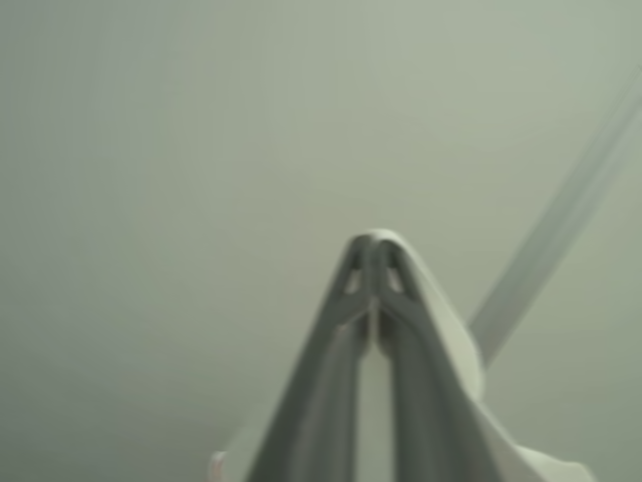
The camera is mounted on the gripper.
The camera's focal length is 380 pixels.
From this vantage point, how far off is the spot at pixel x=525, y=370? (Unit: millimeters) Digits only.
587

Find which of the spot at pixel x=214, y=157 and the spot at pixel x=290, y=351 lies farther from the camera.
spot at pixel x=290, y=351

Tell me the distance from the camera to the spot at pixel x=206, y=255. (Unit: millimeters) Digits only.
474

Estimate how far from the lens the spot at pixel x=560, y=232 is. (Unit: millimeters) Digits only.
531

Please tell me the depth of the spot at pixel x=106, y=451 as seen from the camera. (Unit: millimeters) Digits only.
529

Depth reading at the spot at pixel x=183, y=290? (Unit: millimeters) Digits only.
482

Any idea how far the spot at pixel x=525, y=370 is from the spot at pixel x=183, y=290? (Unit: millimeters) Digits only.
537

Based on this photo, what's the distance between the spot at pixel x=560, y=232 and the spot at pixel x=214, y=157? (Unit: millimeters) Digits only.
502

